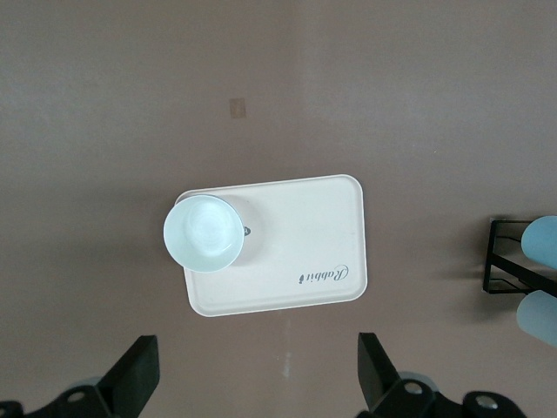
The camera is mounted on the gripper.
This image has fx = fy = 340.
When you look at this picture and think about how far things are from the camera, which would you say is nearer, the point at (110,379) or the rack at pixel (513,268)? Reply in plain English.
That's the point at (110,379).

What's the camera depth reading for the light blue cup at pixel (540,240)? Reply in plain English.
That's 48.2 centimetres.

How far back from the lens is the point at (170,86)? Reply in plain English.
Depth: 51.8 centimetres.

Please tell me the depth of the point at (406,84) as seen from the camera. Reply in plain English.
Roughly 53.0 centimetres from the viewpoint.

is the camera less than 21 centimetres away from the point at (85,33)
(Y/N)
N.

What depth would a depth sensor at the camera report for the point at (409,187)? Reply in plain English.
Its depth is about 56.2 centimetres.

